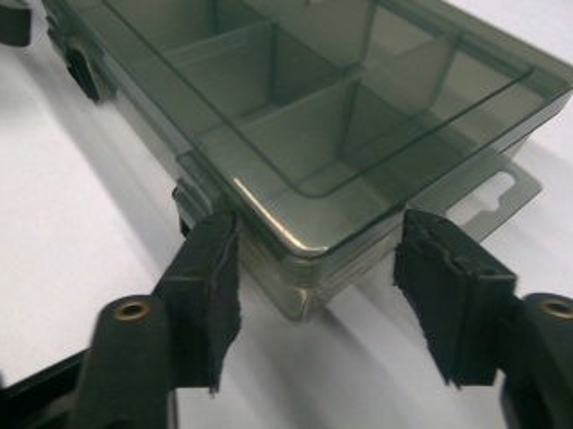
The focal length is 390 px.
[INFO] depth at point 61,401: 2.4 in
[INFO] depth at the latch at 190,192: 4.4 in
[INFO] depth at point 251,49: 6.3 in
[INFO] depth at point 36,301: 5.0 in
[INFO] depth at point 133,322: 2.4 in
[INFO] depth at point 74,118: 7.1 in
